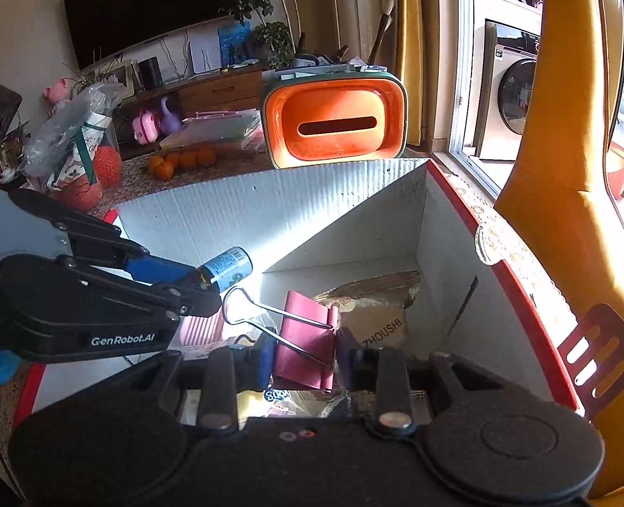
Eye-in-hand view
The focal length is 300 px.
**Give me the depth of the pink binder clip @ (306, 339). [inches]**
~5.3 inches.

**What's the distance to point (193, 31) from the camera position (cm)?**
~144.2 centimetres.

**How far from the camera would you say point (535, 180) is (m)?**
~0.416 metres.

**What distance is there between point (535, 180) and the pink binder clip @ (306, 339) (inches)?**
~20.2 inches.

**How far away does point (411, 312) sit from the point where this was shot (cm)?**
~24.8 centimetres.

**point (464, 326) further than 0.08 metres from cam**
Yes.

